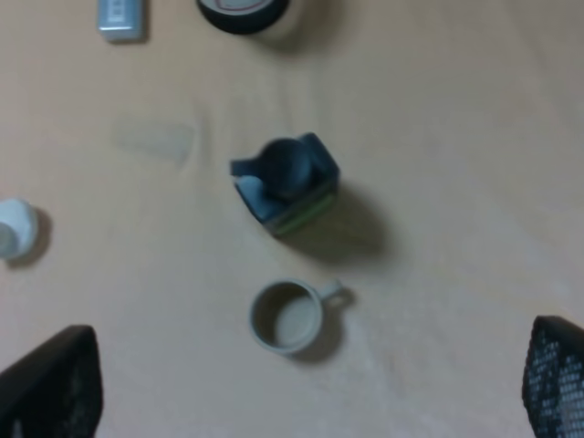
Am I, at my fingertips, closer than 600 mm to the cup at (x=287, y=316)?

yes

